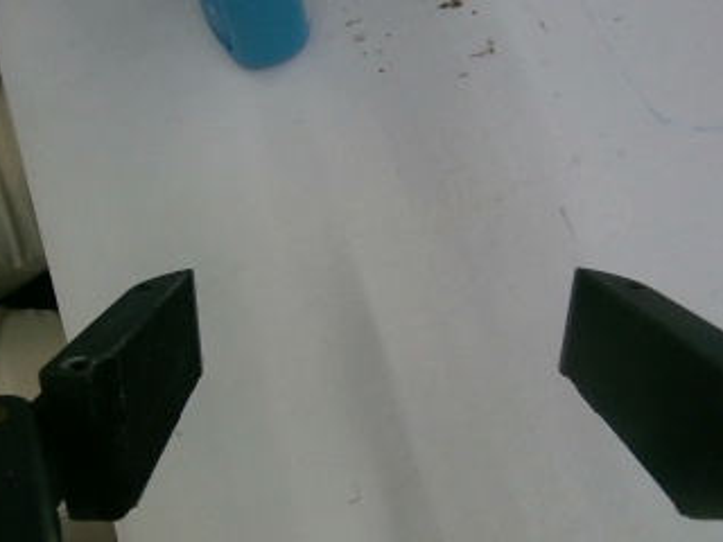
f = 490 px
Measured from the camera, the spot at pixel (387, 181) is 24 cm away.
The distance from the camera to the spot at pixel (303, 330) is 22 cm.
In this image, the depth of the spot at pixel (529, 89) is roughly 25 cm.
